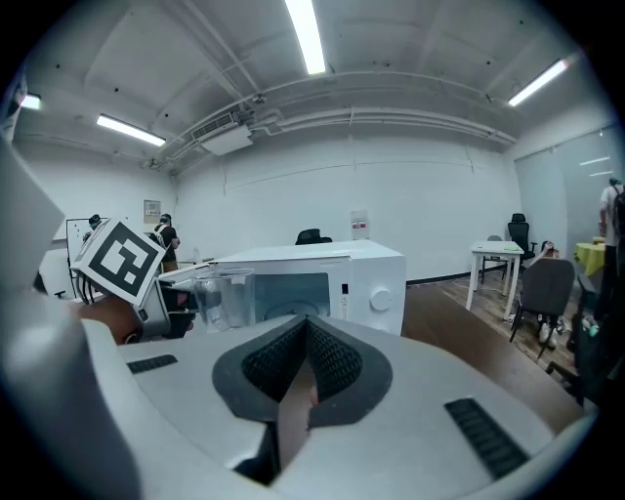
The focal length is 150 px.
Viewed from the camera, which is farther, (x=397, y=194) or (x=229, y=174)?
(x=229, y=174)

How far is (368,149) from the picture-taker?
2.149 m

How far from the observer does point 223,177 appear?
2752 millimetres

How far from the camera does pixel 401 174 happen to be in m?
2.078

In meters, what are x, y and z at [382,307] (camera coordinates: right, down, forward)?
(0.123, 0.106, 0.230)

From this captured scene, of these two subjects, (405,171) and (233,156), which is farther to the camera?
(233,156)

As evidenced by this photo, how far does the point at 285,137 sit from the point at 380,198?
2.059m

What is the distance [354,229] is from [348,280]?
2.052 metres

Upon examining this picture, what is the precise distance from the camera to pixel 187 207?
119.09 inches

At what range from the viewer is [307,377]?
26.1cm

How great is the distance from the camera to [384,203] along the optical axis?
2.192 m

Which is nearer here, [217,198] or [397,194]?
[397,194]

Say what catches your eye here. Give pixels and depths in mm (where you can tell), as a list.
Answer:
- microwave [337, 279]: 287 mm
- cup [216, 299]

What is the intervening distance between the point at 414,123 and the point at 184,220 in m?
5.250

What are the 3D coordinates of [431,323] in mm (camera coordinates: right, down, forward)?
(392, 254, 370)

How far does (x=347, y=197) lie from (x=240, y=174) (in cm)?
214.3

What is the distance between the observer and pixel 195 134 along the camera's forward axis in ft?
5.785

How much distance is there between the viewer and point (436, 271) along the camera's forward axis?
2122 millimetres
